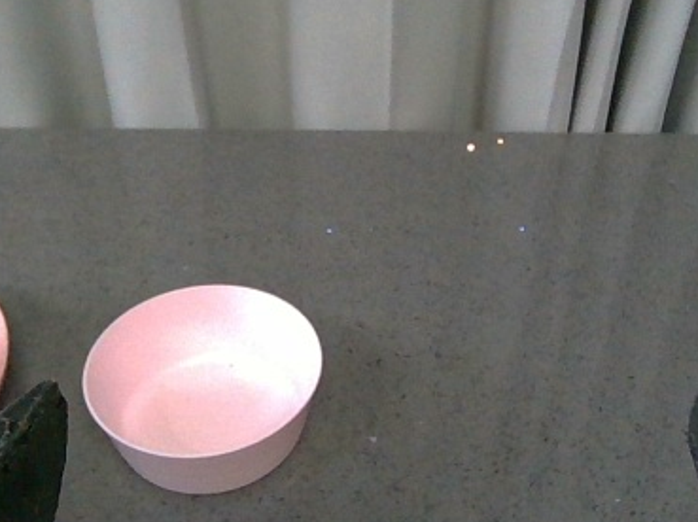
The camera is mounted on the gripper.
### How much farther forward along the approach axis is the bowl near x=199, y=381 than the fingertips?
The bowl near x=199, y=381 is 256 mm ahead.

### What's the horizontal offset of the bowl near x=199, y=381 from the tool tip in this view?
Approximately 76 mm to the left.

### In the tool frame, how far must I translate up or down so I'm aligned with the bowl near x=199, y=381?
Go 220 mm down.

